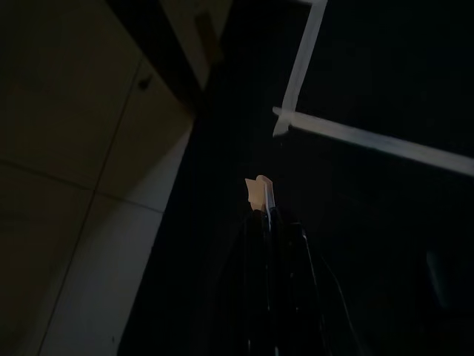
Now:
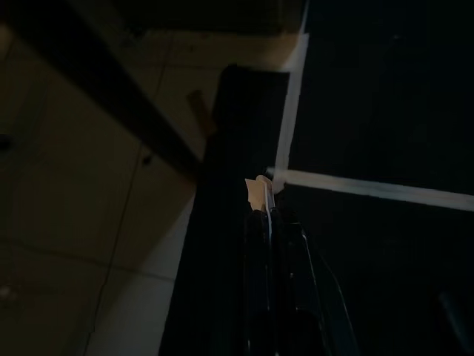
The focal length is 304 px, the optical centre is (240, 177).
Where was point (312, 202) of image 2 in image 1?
[315, 148]
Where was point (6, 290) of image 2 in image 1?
out of view
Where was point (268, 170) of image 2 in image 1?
[274, 110]
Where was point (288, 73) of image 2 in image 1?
[310, 6]
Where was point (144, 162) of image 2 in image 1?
[140, 86]
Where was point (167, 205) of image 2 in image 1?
[161, 134]
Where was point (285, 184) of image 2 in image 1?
[290, 126]
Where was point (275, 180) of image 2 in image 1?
[280, 121]
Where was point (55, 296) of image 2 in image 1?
[35, 215]
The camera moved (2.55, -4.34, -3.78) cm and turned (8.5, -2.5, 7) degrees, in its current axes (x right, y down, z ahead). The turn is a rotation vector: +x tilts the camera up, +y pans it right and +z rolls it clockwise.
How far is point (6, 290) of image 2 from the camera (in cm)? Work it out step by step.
Match in image 1: out of view, so can't triangulate
Estimated depth ≈ 81.8 cm
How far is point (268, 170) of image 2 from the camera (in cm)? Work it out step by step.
Match in image 1: (274, 110)
Lens distortion: small
Corrected for the turn = (274, 110) rotated by (-8.5, 2.5, -7) degrees = (281, 151)
Disparity in y = 151 - 170 = -19 px
Pixels from centre = 151 - 177 = -26 px
Depth = (focal length * move down - pixels from centre * move ahead) / disparity = (304 * (-4.34) - (-26) * (-3.78)) / (-19) = (-1319.36 - 98.28) / (-19) = -1417.64 / (-19) = 74.6 cm
